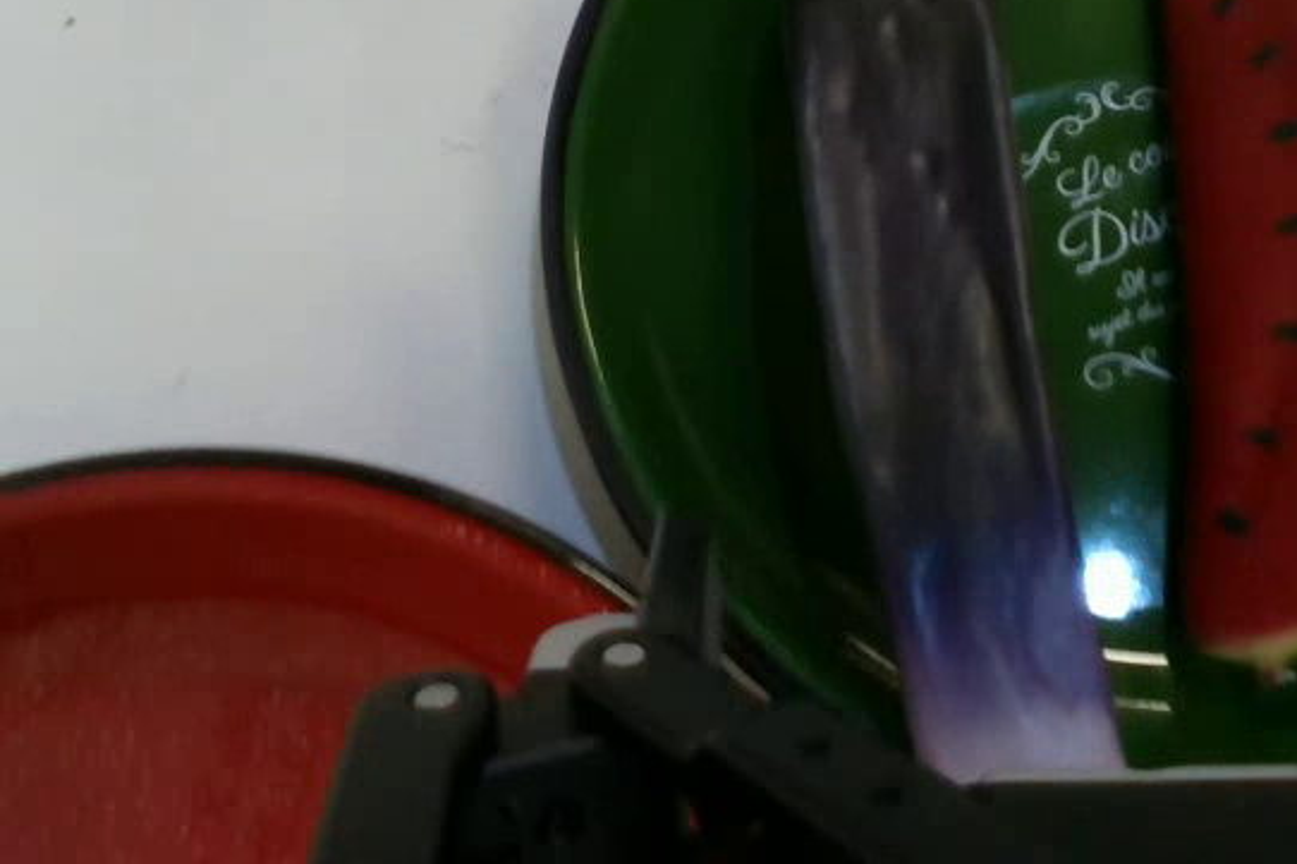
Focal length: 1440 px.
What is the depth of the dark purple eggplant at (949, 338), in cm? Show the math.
True size ≈ 3.2 cm
Endpoints: (827, 359), (1033, 324)
Apparent size = √((1033 − 827)² + (359 − 324)²) = 209 px
Depth = focal length × true size ÷ apparent size = 1440 × 3.2 ÷ 209 = 22.0 cm
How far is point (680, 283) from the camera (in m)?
0.27
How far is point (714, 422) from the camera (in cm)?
26.0
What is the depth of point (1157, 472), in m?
0.27
